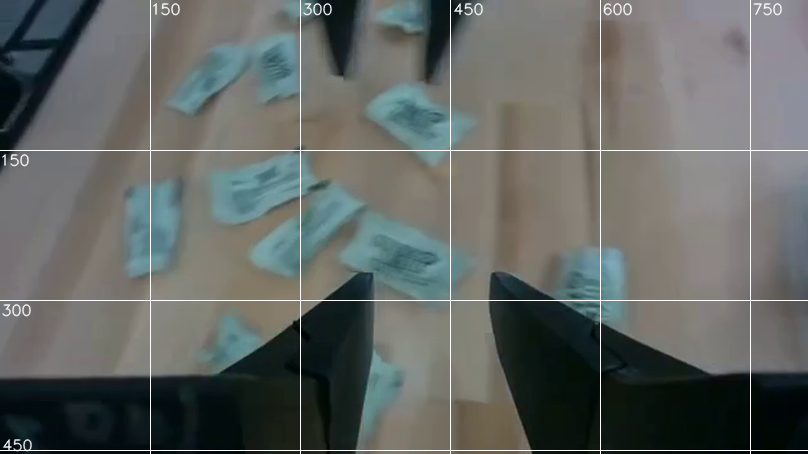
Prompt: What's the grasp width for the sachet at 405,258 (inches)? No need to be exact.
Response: 1 in

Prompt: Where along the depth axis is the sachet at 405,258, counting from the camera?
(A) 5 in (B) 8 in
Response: (B)

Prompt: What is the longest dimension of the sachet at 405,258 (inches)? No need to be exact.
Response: 2 in

